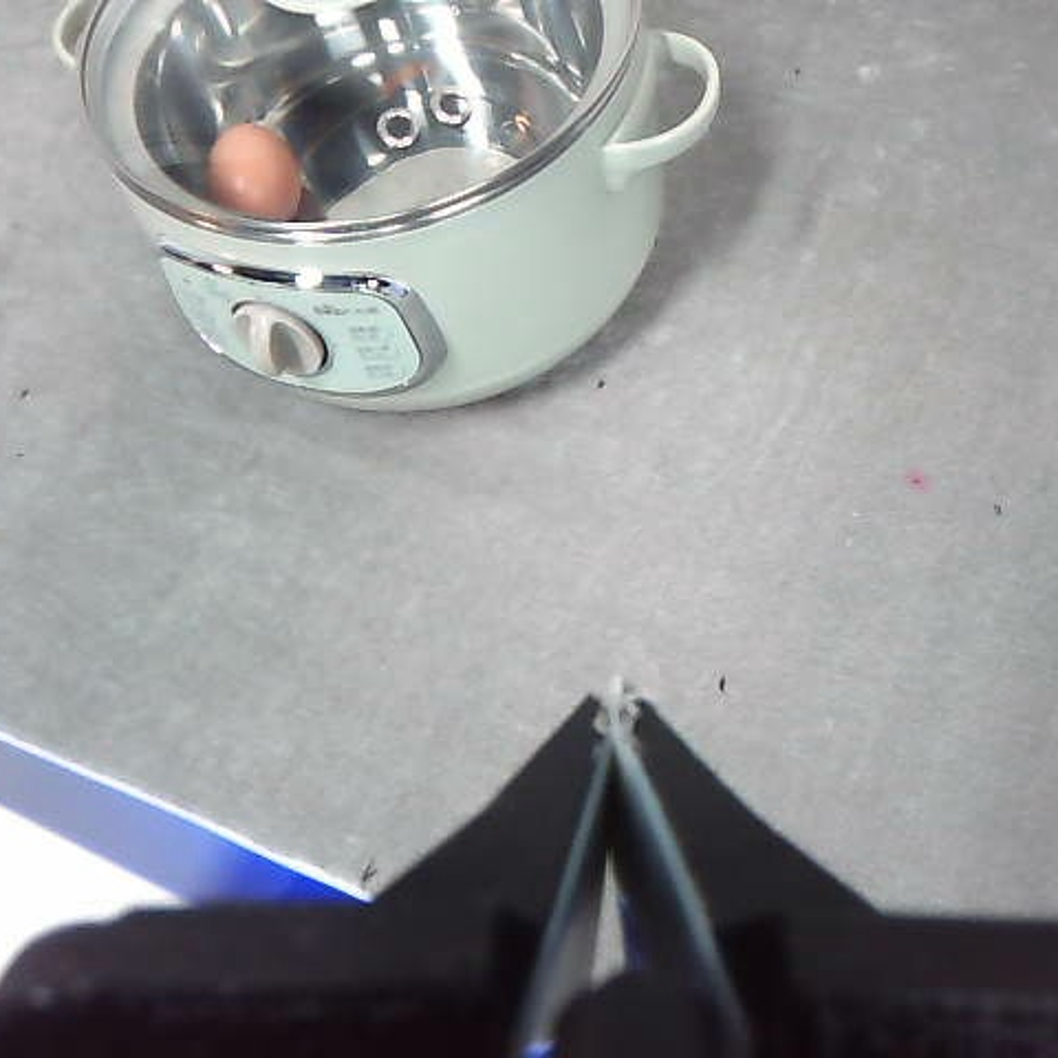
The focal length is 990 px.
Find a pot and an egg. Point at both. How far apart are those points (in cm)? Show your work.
Pot: at (477, 265), depth ≈ 39.3 cm
Egg: at (256, 166), depth ≈ 45.3 cm
Offset across the image ≈ 12.4 cm
Depth offset = 45.3 - 39.3 = 6.0 cm
Total distance = sqrt(offset across the image^2 + depth offset^2) = sqrt(12.4^2 + 6.0^2) = 13.8 cm
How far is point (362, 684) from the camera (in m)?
0.43
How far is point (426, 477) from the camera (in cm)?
47.5
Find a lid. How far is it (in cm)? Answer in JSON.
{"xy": [378, 87], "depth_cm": 50.2}
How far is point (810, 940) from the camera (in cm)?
5.7
